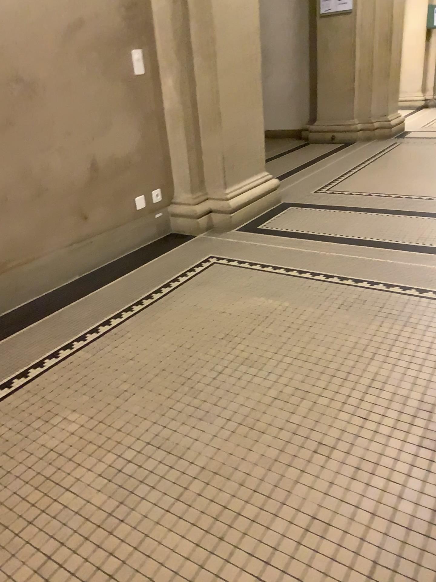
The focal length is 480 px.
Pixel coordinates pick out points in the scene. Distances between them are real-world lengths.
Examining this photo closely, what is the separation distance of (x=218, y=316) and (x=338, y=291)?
64 centimetres

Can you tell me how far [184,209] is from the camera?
11.6 feet

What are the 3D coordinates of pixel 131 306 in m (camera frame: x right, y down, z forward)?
(-0.44, 0.12, 2.50)

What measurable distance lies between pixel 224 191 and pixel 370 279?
1495 millimetres

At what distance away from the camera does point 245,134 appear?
361 centimetres

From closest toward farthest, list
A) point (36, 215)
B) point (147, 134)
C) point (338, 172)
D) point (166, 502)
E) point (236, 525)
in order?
point (236, 525)
point (166, 502)
point (36, 215)
point (147, 134)
point (338, 172)

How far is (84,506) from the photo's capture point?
53.8 inches

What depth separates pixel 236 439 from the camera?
156 cm

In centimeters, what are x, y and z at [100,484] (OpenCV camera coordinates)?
(-35, 59, 144)

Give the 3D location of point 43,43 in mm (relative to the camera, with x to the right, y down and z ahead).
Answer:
(-918, -1273, 2547)

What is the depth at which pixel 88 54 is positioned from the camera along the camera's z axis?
111 inches

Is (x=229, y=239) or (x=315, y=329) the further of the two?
(x=229, y=239)

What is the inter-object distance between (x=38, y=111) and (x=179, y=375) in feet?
5.45

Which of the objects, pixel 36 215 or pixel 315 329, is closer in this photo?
pixel 315 329

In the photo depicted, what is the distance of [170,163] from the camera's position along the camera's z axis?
11.6 feet

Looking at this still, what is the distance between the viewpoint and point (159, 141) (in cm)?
340

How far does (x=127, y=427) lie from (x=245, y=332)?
731 mm

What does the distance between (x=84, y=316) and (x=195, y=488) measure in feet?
4.28

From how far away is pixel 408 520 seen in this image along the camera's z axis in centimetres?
124

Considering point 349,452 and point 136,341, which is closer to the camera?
point 349,452

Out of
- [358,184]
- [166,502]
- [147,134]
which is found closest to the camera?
[166,502]

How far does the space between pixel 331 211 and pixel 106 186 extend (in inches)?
68.9

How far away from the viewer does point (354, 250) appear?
2.96 meters
